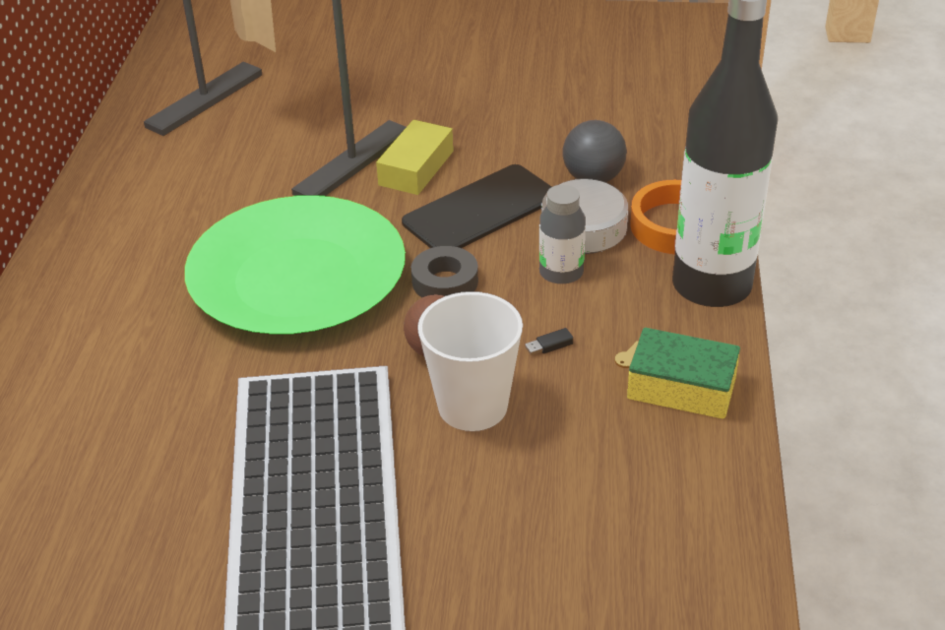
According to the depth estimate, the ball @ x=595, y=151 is 132.2 centimeters from the camera.
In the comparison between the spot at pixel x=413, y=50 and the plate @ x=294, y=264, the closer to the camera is the plate @ x=294, y=264.
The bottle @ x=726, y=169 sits 111.6 centimeters from the camera.
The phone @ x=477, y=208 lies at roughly 132.9 centimeters from the camera.
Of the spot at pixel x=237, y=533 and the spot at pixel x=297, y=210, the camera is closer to the spot at pixel x=237, y=533.
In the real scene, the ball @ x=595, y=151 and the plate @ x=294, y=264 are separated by 32.4 centimeters, point to point.
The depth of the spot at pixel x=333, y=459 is 106.0 centimeters.
